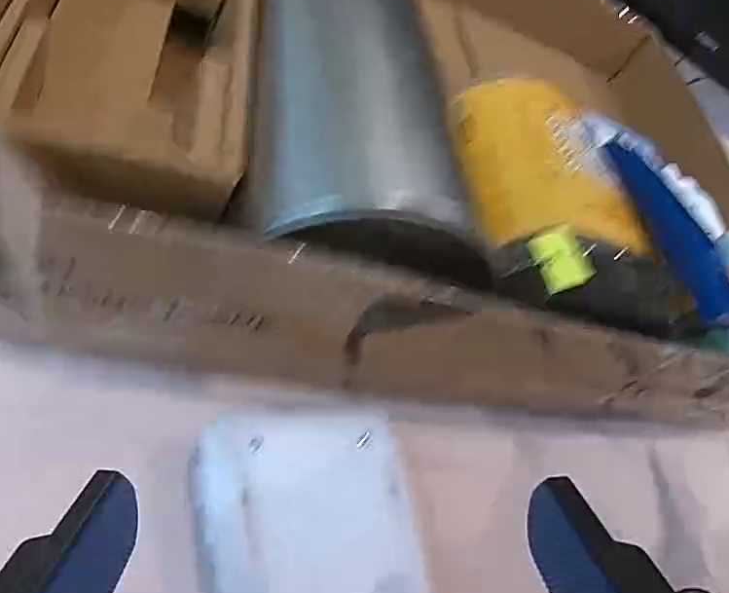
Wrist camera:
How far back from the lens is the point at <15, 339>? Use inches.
roughly 6 inches
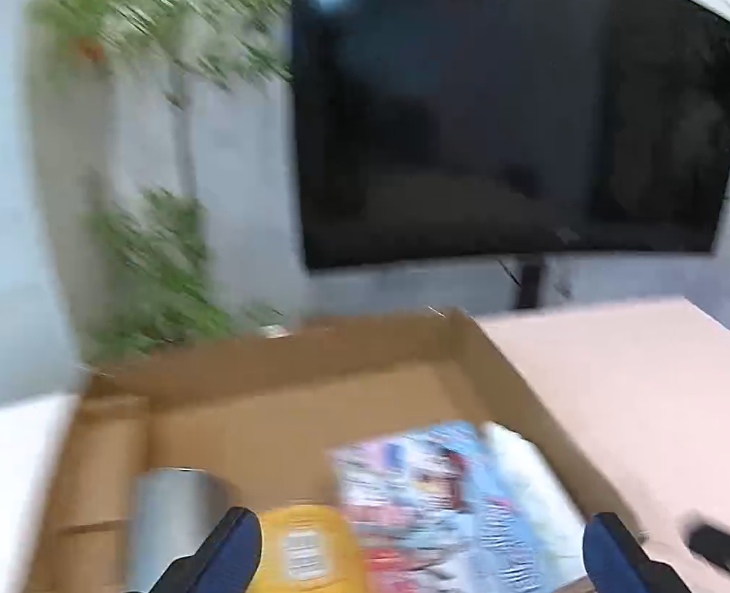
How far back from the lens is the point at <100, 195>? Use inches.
roughly 33 inches
